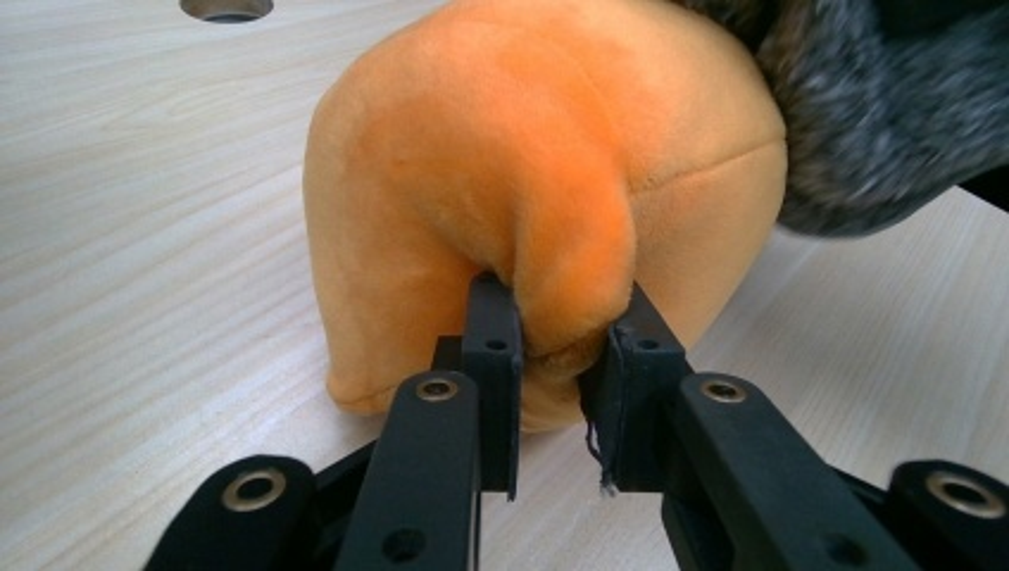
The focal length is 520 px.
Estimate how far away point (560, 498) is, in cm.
15.3
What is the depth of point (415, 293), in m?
0.105
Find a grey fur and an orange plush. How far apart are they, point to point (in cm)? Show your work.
Grey fur: pixel (895, 103), depth ≈ 11.6 cm
Orange plush: pixel (548, 136), depth ≈ 9.9 cm
Difference across the image ≈ 8.2 cm
Depth difference = 11.6 − 9.9 = 1.7 cm
Distance = √(difference across the image² + depth difference²) = √(8.2² + 1.7²) = 8.4 cm
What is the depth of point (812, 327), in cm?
21.2
